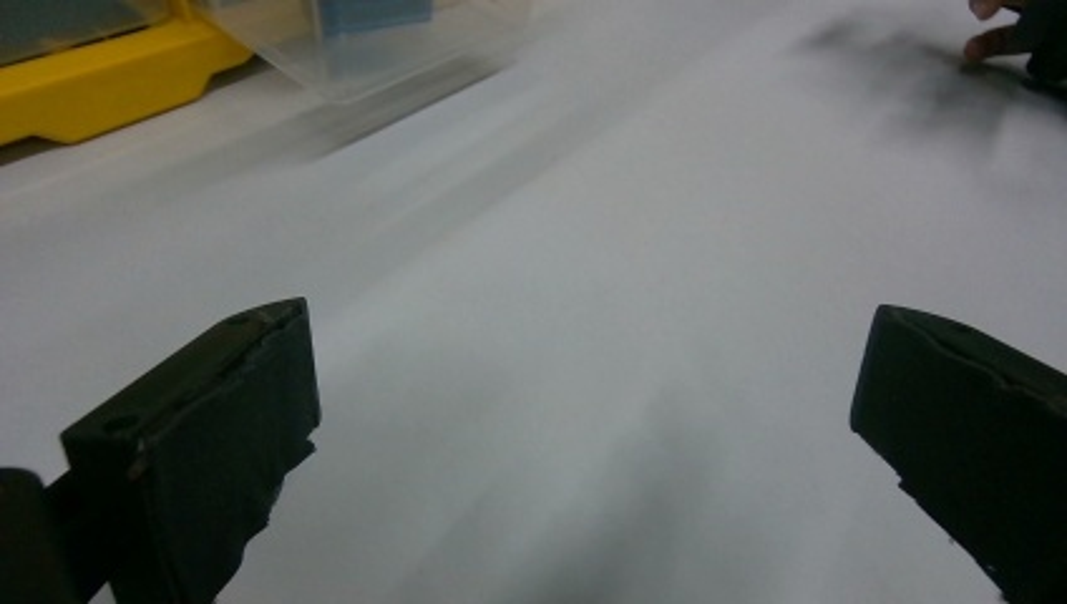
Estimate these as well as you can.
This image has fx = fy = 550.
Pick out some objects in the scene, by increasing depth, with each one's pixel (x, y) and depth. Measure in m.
1. clear plastic container: [346, 51], 0.186 m
2. yellow plastic bin: [79, 94], 0.190 m

